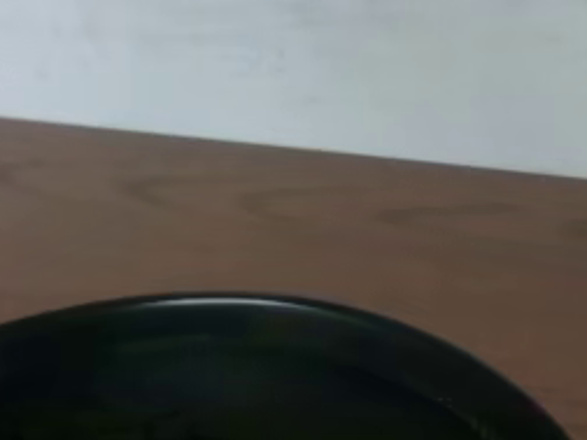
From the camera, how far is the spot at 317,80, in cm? About 62.1 centimeters from the camera.
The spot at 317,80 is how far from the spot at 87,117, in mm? I'd say 215 millimeters.
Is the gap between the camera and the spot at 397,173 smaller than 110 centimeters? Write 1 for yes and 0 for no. 1
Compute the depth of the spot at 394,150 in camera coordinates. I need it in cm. I'd say 62.6 centimeters.
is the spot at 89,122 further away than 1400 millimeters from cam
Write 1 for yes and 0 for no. 0
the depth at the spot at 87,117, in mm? Close to 713 millimeters.
